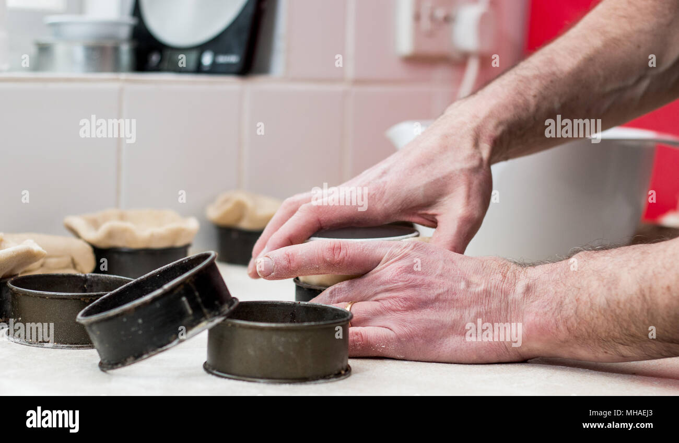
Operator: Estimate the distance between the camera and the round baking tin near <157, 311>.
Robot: 59.2 centimetres
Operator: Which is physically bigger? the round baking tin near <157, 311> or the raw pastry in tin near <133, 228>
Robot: the raw pastry in tin
